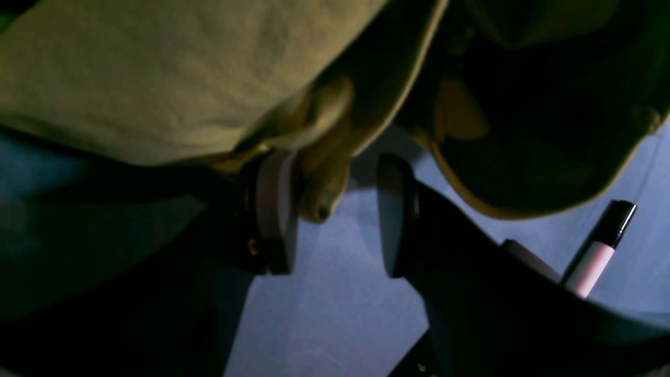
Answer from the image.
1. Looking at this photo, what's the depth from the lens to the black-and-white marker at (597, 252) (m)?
0.241m
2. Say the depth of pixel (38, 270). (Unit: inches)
4.6in
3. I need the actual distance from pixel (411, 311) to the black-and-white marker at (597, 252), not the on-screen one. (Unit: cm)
17.8cm
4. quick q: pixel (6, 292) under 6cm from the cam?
No
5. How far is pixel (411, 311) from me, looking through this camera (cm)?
19.7cm
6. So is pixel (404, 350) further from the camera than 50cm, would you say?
No
